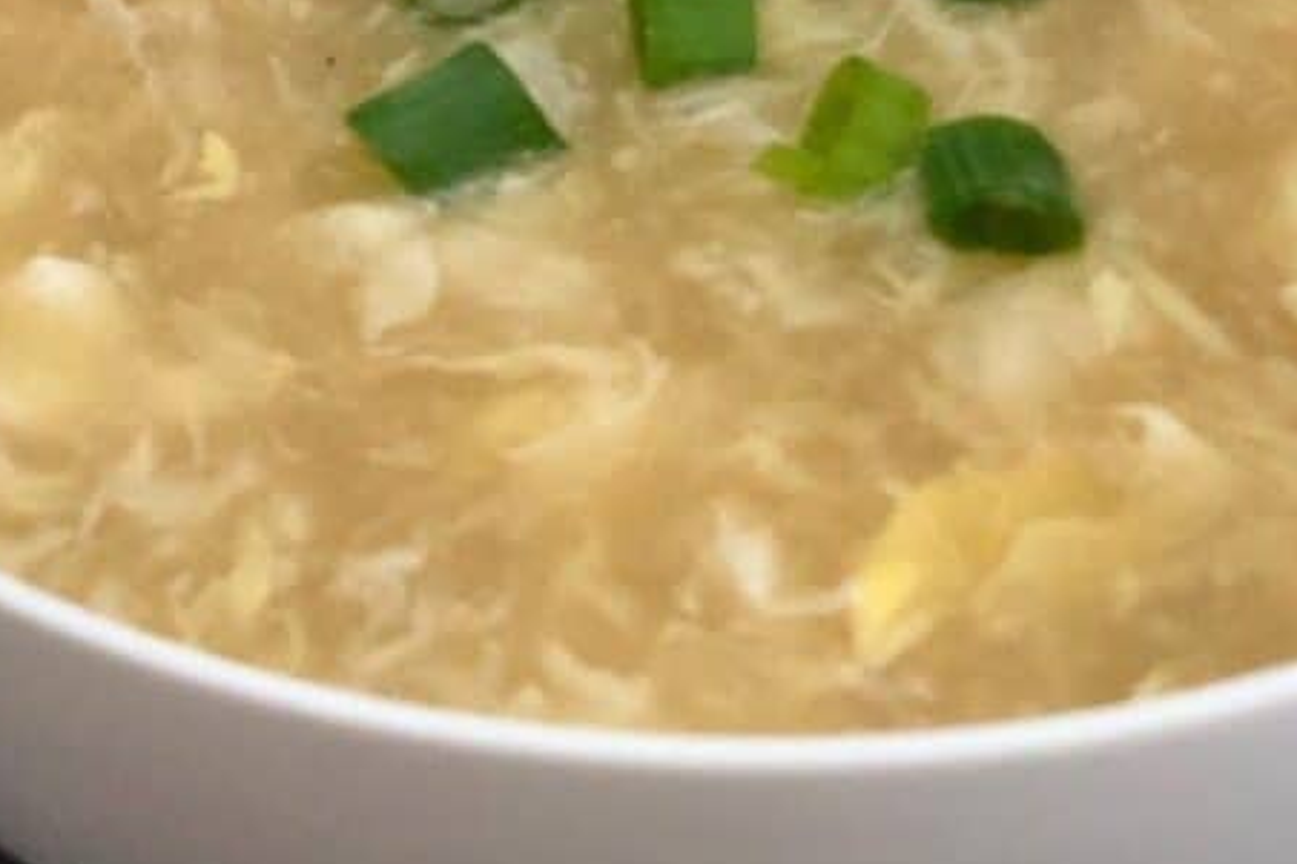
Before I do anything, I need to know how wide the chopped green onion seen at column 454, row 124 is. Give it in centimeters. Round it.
1
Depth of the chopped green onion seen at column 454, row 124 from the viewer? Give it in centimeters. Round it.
42
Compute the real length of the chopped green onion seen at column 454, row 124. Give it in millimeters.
14
